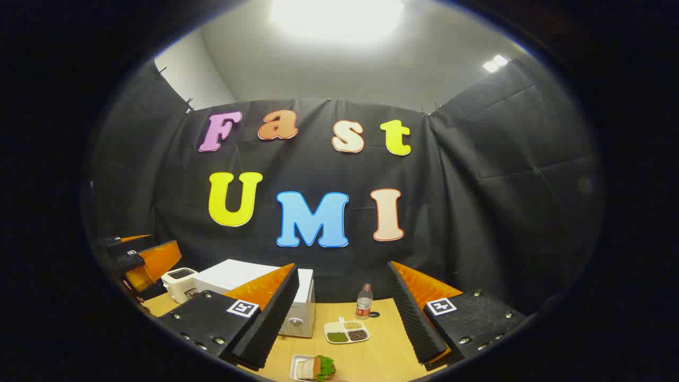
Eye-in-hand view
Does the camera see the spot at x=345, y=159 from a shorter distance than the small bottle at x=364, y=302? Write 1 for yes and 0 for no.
0
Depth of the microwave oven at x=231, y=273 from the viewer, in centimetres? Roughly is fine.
~47 cm
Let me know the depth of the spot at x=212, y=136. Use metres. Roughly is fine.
~0.73 m
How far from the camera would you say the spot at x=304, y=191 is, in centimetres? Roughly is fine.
~80 cm
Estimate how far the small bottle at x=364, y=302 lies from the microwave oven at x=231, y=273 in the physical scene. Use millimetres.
~530 mm
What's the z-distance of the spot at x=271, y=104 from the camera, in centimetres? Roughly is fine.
~83 cm
